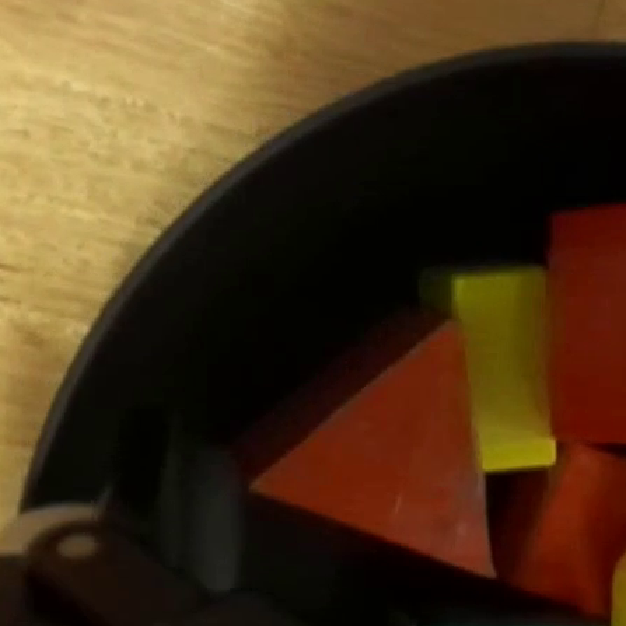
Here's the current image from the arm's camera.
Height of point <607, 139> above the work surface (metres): 0.045
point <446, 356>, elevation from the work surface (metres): 0.039
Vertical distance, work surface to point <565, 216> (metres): 0.030
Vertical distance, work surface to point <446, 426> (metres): 0.040
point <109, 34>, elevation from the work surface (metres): 0.000
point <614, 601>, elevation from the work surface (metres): 0.023
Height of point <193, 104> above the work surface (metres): 0.000
